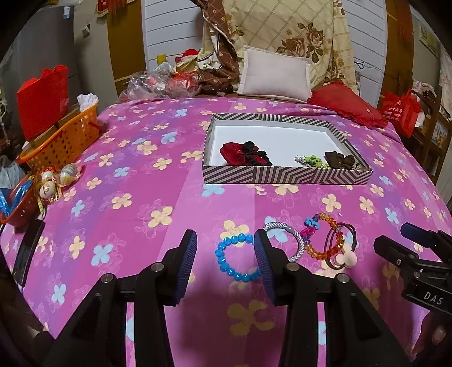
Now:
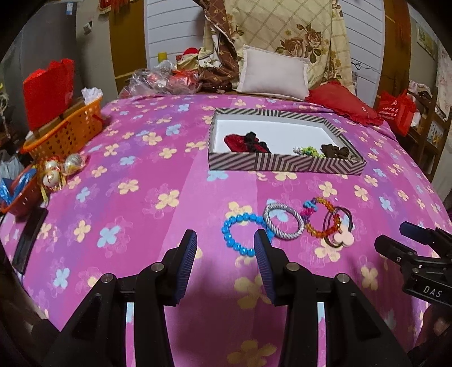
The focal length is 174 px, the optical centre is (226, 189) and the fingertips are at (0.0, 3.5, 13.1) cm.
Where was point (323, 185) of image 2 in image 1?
[326, 199]
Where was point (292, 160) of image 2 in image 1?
[294, 172]
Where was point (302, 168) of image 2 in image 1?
[304, 180]
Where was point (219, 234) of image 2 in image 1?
[213, 257]
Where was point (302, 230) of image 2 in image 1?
[302, 252]
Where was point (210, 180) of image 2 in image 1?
[204, 195]
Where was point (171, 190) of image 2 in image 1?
[164, 207]
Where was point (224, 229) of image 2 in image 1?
[218, 252]
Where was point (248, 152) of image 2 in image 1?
[245, 165]
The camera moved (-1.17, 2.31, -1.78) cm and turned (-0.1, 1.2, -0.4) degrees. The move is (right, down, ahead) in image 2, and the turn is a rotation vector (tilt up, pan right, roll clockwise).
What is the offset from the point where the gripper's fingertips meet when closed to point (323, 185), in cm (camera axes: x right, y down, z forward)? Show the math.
Match in image 1: (326, 199)
Lens distortion: too large to triangulate
Depth ~ 27.5 cm
Right of the camera ~ 17.3 cm
Down from the camera ~ -0.7 cm
From the fingertips = (right, down, depth) - fingertips = (17.3, -0.7, 27.5) - (0.0, 3.5, 13.1) = (17.3, -4.2, 14.4) cm
Between the fingers? no
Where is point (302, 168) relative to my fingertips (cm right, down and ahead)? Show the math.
Match in image 1: (304, 180)
Lens distortion: too large to triangulate
Depth ~ 29.0 cm
Right of the camera ~ 13.7 cm
Down from the camera ~ -3.9 cm
From the fingertips = (right, down, depth) - fingertips = (13.7, -3.9, 29.0) - (0.0, 3.5, 13.1) = (13.7, -7.4, 15.9) cm
Between the fingers? no
